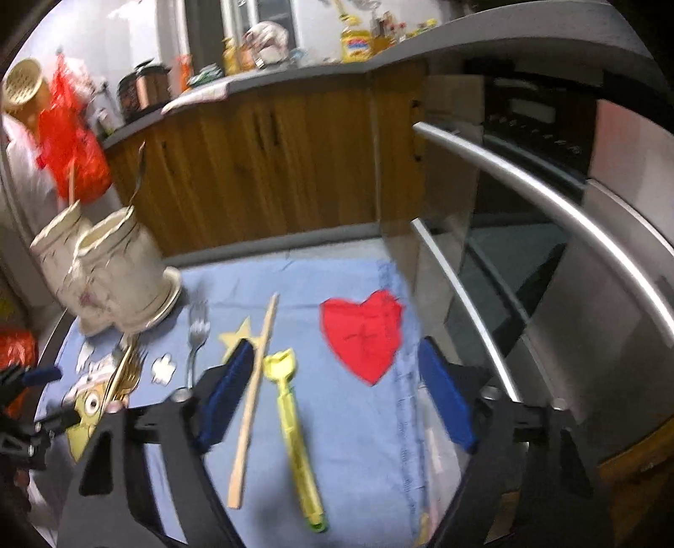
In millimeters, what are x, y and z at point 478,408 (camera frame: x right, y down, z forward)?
(46, 42, 65)

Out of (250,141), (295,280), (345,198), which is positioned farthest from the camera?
(345,198)

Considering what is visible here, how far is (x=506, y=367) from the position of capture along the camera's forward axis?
0.853 feet

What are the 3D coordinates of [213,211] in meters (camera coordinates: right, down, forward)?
(-0.530, -0.288, 1.031)

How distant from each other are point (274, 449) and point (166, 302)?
0.613 ft

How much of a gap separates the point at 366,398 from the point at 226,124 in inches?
39.67

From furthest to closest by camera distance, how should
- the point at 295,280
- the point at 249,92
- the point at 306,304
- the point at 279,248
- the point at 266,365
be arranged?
1. the point at 279,248
2. the point at 249,92
3. the point at 295,280
4. the point at 306,304
5. the point at 266,365

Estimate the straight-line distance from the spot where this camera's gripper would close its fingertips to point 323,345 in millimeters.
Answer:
75

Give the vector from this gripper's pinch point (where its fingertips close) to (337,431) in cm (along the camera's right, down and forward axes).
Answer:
(0.1, 6.4, 1.9)

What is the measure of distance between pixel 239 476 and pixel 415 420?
0.123 m

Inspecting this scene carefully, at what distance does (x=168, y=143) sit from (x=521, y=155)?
113.1cm

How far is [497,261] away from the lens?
0.324 m

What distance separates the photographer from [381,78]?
0.627 metres

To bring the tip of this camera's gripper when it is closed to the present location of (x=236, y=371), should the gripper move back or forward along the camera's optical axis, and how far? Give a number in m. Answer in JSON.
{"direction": "back", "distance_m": 0.043}

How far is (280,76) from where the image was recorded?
27.16 inches

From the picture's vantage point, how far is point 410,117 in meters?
0.507

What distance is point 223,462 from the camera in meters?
0.132

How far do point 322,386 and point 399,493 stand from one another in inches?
3.72

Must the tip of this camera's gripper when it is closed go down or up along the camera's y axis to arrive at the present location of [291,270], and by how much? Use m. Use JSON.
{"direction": "up", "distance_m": 0.043}

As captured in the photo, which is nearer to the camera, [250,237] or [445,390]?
[445,390]

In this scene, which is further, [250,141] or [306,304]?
[250,141]

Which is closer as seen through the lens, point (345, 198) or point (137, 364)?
point (137, 364)

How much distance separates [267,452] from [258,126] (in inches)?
39.08

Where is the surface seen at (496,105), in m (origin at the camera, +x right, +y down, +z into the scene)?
(0.207, -0.217, 0.225)

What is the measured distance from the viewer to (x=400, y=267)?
35.12 inches

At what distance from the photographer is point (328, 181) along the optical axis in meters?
1.007

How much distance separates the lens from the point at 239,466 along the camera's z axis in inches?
5.12
